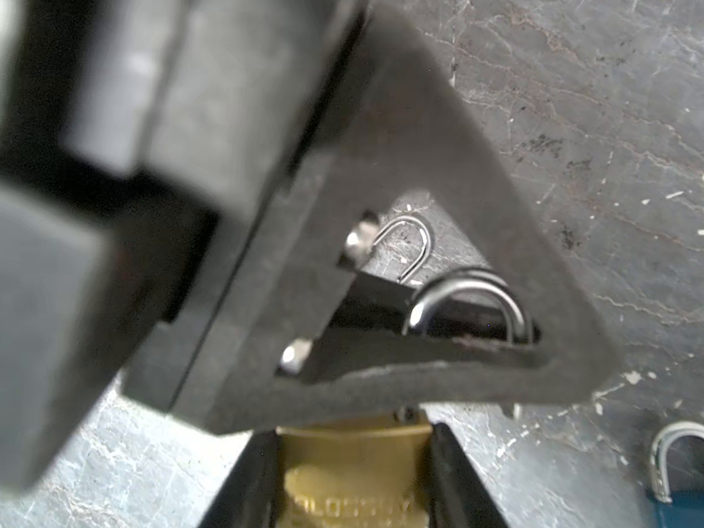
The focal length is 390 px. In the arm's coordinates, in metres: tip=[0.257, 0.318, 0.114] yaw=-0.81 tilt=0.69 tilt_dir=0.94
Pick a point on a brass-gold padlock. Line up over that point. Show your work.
Brass-gold padlock: pixel (352, 465)
Going straight down, the gripper lands at: (348, 440)
Offset right in the image ≈ 0.002 m
Offset up in the image ≈ -0.002 m
Image right, in the arm's axes = (cos(yaw), sin(yaw)) = (cos(-0.81), sin(-0.81)) = (0.689, -0.724)
Image up, in the arm's axes = (-sin(yaw), cos(yaw)) = (0.724, 0.689)
Move = offset right × image right + offset up × image up = 0.002 × (0.689, -0.724) + (-0.002) × (0.724, 0.689) = (0.000, -0.003) m
New position = tip + move = (0.257, 0.318) + (0.000, -0.003) = (0.257, 0.315) m
Distance to move = √(0.000² + (-0.003)²) = 0.003 m
Lined up before the move (within 0.02 m)? 0.003 < 0.02, so yes
